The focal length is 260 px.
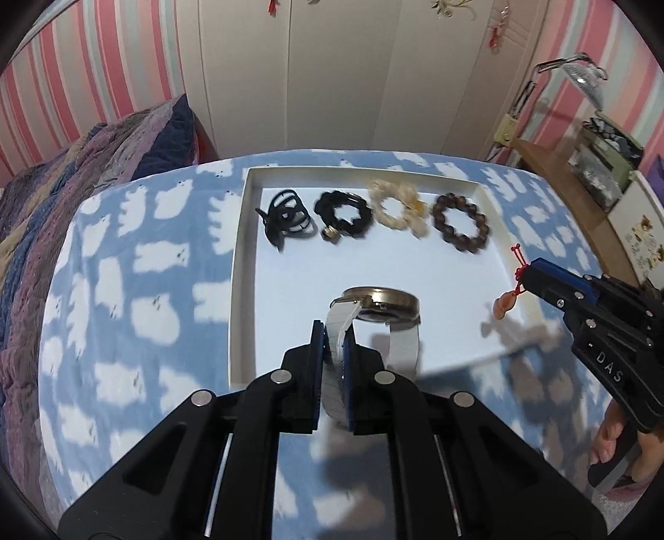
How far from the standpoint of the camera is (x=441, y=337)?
23.4cm

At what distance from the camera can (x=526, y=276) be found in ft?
0.46

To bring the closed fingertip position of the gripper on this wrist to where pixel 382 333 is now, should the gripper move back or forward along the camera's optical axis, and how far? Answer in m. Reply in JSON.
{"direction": "forward", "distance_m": 0.099}

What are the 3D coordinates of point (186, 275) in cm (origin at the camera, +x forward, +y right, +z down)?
(23.2, -14.9, 1.1)

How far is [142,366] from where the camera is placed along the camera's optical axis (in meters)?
0.18

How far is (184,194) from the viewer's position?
286mm

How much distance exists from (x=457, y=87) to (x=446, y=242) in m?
1.05

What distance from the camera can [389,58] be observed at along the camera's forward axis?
0.74m

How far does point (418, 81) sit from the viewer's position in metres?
0.84

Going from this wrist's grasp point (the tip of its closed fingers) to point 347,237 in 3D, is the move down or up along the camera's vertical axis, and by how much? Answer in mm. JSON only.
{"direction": "up", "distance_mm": 65}

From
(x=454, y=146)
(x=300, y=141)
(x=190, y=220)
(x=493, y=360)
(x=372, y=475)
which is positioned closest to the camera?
(x=372, y=475)

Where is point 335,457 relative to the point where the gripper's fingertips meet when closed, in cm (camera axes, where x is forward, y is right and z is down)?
(3.7, 0.3, 12.4)

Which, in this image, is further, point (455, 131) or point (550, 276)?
point (455, 131)

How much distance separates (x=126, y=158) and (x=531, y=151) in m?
1.35

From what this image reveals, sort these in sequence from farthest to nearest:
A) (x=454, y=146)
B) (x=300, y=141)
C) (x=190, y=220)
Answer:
(x=454, y=146), (x=300, y=141), (x=190, y=220)

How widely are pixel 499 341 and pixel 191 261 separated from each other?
350 mm

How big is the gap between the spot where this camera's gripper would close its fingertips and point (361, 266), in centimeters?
14.1

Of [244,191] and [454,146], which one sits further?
[454,146]

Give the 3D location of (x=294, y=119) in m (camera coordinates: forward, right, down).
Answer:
(0.932, -0.153, -0.601)

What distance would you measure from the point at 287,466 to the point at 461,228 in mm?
338

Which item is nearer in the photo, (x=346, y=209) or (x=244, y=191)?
(x=244, y=191)

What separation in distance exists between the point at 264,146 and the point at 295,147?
0.14 meters

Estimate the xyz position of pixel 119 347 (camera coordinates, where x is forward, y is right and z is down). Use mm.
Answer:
(181, -212, 83)

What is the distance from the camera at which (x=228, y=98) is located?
2.541 feet

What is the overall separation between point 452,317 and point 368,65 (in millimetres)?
977

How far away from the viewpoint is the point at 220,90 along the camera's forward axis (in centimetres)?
73.5

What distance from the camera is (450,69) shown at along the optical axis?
77.9cm
